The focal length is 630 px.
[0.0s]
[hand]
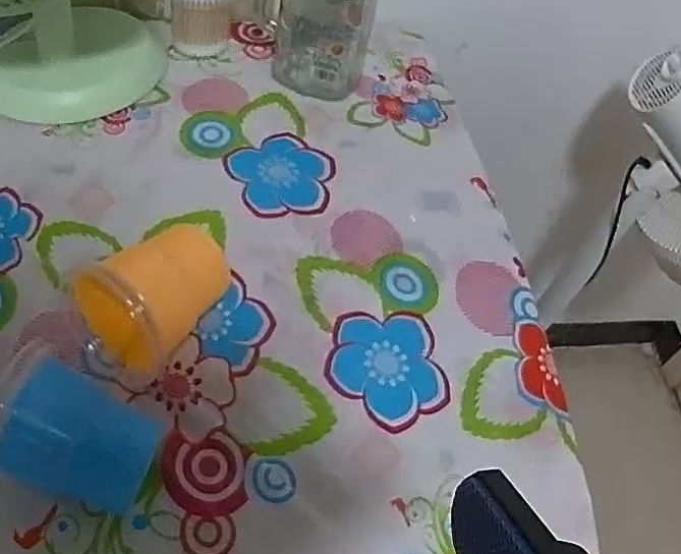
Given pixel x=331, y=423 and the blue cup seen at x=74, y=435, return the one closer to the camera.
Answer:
The closer one is the blue cup seen at x=74, y=435.
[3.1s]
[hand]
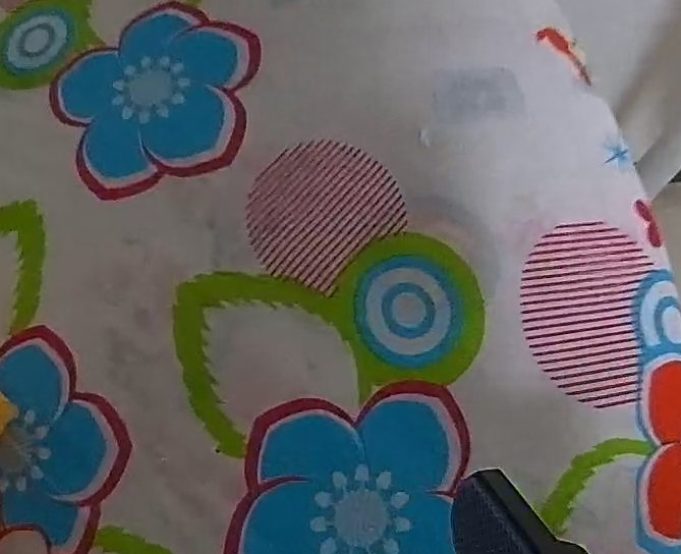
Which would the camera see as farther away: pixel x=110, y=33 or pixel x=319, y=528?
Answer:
pixel x=110, y=33
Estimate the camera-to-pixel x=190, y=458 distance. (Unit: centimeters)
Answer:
Looks like 18.1 centimeters.
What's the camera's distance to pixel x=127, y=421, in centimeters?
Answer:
Somewhere near 18.5 centimeters.
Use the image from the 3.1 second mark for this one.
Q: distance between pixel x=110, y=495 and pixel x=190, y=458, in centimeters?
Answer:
Around 2.8 centimeters, point to point.
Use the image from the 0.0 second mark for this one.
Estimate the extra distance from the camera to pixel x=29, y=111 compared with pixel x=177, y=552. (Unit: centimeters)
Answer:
About 16.5 centimeters.
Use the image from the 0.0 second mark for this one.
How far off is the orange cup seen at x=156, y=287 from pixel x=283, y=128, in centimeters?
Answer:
They're about 23.9 centimeters apart.
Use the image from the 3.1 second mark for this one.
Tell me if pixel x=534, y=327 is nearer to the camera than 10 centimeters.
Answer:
no
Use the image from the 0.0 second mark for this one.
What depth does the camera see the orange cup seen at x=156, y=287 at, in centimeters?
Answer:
Its depth is about 31.5 centimeters.
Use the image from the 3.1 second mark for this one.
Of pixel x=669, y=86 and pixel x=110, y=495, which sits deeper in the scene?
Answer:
That's pixel x=669, y=86.
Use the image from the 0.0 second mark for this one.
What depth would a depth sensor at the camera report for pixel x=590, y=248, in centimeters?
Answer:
Roughly 79.6 centimeters.
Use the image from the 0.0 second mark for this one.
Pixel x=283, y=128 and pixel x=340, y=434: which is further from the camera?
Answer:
The more distant is pixel x=283, y=128.
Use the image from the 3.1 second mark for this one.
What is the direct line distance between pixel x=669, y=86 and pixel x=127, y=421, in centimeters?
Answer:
They're about 79.2 centimeters apart.
